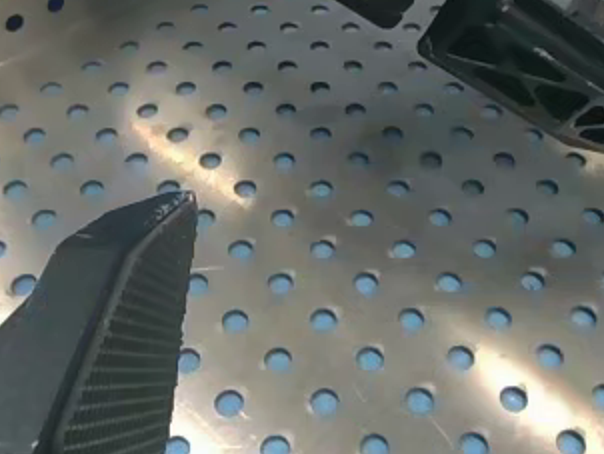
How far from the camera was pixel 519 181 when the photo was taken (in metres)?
0.23

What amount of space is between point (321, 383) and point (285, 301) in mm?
25

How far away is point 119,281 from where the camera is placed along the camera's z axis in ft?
0.25

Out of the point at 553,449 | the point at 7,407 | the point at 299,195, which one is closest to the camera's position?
the point at 7,407

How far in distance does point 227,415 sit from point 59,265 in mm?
123

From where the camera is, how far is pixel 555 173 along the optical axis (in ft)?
0.77

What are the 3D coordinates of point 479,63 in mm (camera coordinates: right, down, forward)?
(46, -43, 201)

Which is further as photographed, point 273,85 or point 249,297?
point 273,85

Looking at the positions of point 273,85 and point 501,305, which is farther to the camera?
point 273,85

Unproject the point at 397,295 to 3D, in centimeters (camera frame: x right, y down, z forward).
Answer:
(2.5, 1.7, 21.2)

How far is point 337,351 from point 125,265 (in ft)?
0.43

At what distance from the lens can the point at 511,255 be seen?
0.716 ft

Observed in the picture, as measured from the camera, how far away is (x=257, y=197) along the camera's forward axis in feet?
0.77

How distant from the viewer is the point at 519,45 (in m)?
0.19

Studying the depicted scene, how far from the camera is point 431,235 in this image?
0.733 feet

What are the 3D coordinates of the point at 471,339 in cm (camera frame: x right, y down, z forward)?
(4.3, 2.8, 20.4)

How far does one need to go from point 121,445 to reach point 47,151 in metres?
0.18

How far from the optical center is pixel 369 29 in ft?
0.93

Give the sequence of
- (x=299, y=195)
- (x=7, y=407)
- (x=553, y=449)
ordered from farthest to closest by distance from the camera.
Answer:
(x=299, y=195) → (x=553, y=449) → (x=7, y=407)

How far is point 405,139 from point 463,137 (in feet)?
0.06

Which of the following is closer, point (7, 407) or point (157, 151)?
point (7, 407)

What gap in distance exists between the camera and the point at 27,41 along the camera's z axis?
0.893 ft
